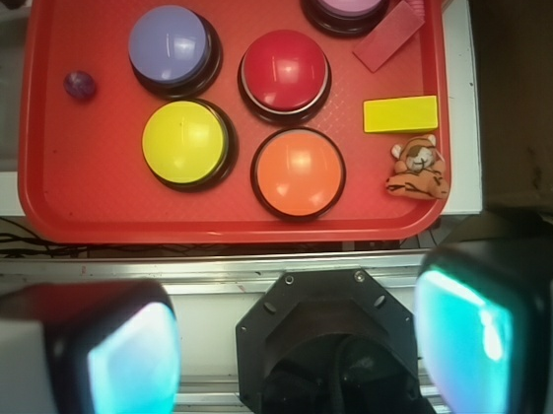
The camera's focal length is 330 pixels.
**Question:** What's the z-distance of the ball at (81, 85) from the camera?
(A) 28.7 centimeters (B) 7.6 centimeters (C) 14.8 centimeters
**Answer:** A

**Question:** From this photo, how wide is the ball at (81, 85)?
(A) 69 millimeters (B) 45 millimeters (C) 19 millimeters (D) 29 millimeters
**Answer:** D

